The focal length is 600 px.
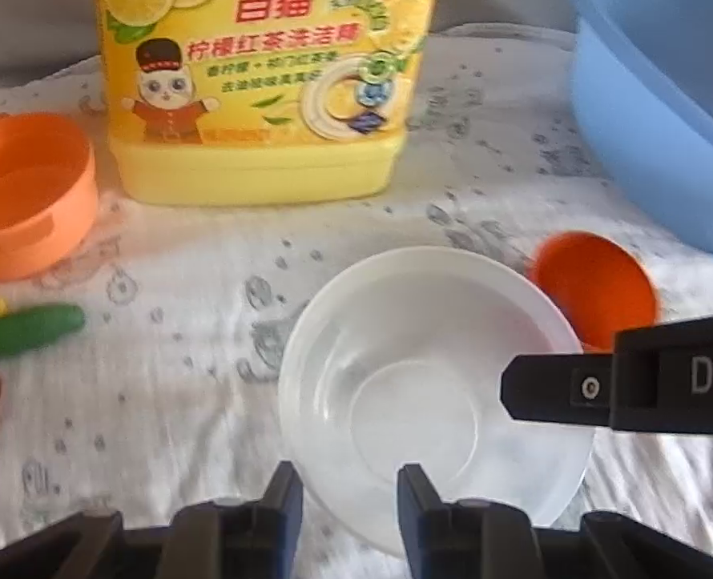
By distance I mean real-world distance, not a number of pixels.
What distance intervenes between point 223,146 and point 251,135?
14mm

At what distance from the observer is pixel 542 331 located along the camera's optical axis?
178mm

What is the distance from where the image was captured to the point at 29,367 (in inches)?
8.74

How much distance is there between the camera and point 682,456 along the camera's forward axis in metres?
0.242

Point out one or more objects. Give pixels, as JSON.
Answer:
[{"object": "clear bowl", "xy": [434, 392]}]

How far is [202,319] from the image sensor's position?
0.818ft

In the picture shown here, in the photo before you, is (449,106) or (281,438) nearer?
(281,438)

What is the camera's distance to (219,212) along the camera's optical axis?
0.948ft

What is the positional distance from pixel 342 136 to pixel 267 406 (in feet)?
0.425

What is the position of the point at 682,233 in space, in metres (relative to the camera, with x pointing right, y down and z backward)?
(0.200, -0.037, -0.328)

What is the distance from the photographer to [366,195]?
1.023ft

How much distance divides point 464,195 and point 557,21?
19.7 cm

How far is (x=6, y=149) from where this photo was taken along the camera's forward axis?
27.4cm

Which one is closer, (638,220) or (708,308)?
(708,308)

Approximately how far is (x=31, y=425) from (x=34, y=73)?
10.95 inches

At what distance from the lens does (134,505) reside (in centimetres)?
19.5

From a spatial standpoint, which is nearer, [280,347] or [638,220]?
[280,347]

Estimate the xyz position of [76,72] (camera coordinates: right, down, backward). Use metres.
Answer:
(-0.186, -0.149, -0.351)
